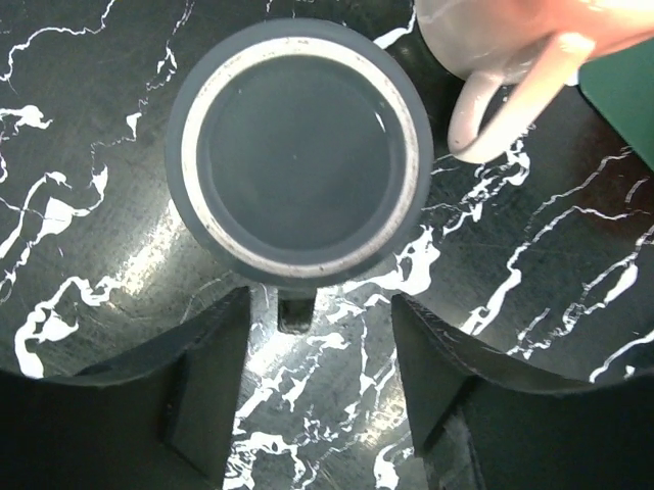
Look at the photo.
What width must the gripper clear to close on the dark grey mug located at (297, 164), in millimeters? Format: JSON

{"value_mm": 79}

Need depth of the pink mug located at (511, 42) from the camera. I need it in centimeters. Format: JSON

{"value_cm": 14.2}

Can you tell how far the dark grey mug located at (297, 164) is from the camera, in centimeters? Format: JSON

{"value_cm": 11.9}

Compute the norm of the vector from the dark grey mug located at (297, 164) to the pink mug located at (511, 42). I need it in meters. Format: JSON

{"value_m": 0.093}

